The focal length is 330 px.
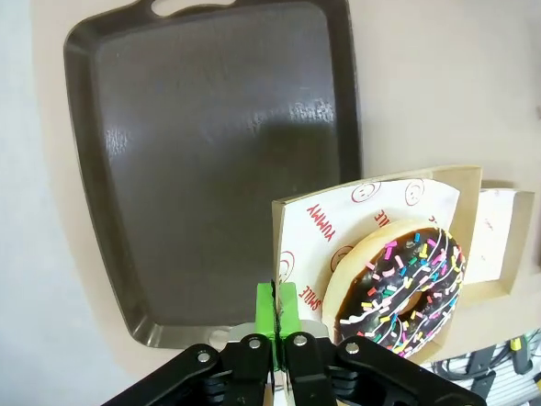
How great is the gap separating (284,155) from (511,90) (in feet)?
0.912

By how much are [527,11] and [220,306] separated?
52.7 cm

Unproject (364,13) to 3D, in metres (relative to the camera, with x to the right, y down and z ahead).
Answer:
(0.092, -0.187, 0.282)

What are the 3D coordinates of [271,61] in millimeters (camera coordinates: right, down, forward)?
(1, -136, 298)

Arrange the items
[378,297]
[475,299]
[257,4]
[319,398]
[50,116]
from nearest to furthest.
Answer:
1. [319,398]
2. [378,297]
3. [257,4]
4. [50,116]
5. [475,299]

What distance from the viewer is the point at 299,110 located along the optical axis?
12.29 inches

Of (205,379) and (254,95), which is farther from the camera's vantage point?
(254,95)

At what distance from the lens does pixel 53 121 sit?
0.322m

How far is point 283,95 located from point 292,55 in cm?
4.1

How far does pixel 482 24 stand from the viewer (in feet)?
0.903

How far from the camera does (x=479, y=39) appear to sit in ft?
0.922

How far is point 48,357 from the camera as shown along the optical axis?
1.467 ft

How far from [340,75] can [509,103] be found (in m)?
0.209

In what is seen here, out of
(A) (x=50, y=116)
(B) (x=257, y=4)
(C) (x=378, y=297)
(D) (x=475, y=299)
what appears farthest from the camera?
(D) (x=475, y=299)

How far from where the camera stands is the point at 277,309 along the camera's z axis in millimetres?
125

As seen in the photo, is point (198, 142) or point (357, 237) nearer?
point (357, 237)

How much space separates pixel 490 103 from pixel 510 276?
227mm

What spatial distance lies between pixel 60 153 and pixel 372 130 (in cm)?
35.1

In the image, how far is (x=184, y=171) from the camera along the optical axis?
0.333 meters

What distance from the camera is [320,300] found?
0.520 feet

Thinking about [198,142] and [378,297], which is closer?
[378,297]

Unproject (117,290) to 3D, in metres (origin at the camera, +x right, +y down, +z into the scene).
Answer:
(-0.183, 0.105, 0.359)

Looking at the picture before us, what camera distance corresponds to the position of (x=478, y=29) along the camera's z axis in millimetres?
278
